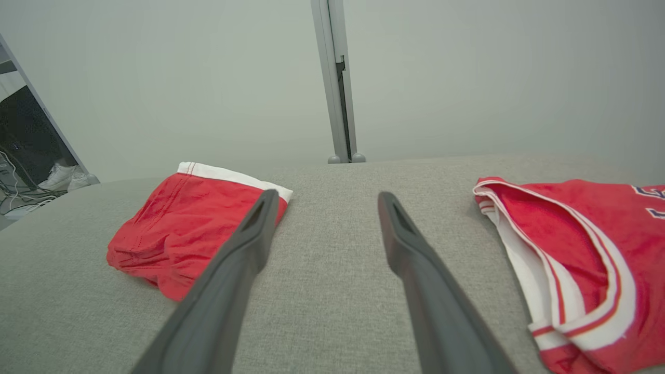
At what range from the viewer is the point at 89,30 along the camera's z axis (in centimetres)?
66.5

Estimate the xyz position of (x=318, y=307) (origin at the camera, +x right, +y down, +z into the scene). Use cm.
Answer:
(-1.0, 10.1, 20.5)

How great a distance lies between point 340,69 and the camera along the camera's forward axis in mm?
641

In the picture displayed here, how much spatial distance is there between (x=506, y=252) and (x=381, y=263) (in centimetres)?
11.3

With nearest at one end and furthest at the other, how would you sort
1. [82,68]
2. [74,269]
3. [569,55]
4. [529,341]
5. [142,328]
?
[529,341] < [142,328] < [74,269] < [569,55] < [82,68]

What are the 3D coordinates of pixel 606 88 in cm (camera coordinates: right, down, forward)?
(62.8, -21.6, 54.4)

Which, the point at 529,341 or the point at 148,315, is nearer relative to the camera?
the point at 529,341

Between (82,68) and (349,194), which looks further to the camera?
(82,68)

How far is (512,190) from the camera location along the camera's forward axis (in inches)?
9.77

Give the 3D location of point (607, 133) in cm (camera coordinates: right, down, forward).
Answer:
(68.2, -12.2, 59.1)

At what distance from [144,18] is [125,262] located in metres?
0.700

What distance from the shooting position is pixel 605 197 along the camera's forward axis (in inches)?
8.75

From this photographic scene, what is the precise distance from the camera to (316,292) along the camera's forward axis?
216 mm

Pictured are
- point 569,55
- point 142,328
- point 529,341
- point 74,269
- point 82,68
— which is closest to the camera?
point 529,341

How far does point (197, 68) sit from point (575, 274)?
831 millimetres

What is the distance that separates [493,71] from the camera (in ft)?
1.878

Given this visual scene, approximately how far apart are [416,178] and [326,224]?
153mm

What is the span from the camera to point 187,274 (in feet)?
0.675

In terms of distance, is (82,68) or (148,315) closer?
(148,315)

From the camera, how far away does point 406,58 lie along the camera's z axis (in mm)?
592

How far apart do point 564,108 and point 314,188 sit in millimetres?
646

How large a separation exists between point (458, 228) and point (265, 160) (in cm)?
65.0

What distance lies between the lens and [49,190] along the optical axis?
1.492 metres
